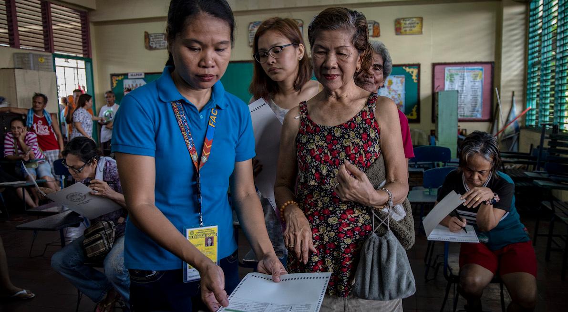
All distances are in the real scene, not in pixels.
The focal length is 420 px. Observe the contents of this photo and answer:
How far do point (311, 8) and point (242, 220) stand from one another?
8142mm

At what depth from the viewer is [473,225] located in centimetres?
263

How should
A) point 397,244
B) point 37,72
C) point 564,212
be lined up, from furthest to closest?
1. point 37,72
2. point 564,212
3. point 397,244

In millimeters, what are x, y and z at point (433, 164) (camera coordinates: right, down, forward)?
(2157, 121, 6113)

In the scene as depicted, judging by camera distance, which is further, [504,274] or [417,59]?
[417,59]

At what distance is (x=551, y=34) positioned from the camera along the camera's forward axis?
6.71m

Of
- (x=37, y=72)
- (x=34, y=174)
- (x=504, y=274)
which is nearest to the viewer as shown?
(x=504, y=274)

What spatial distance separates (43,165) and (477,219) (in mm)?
6781

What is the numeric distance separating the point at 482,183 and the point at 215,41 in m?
2.07

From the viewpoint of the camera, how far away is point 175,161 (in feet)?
4.19

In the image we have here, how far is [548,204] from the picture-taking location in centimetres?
439

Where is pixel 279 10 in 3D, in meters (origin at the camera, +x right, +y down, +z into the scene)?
(-0.10, -3.11, 9.02)

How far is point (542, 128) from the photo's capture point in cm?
603

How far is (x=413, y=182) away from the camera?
616cm

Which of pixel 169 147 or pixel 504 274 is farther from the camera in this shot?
pixel 504 274

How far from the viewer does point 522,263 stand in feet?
8.04

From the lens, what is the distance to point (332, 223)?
1563mm

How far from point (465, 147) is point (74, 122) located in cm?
767

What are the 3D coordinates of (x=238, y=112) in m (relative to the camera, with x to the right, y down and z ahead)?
(-0.16, -0.15, 1.46)

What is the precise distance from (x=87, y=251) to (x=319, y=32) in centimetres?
225

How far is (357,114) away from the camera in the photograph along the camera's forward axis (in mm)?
1579

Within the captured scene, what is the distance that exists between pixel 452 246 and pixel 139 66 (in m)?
8.14

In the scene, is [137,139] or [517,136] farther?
[517,136]
